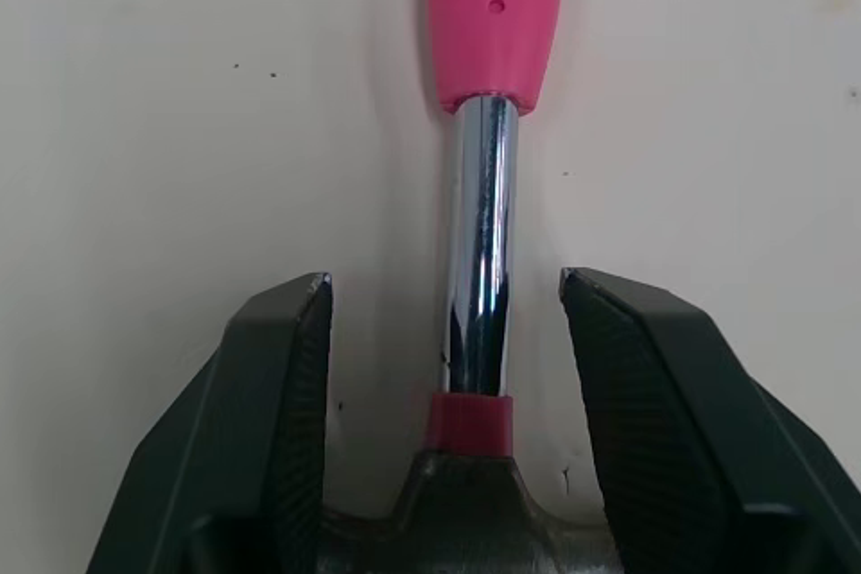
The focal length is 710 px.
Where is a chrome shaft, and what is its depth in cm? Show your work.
Location: (476, 289)
Edges: (473, 392), (489, 97)
Apparent size = √((489 - 473)² + (392 - 97)²) = 295 px
True size ≈ 4.4 cm
Depth = focal length · true size / apparent size = 710 · 4.4 / 295 = 10.6 cm
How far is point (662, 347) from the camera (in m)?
0.071
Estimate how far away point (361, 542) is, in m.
0.089
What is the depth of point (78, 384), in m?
0.100
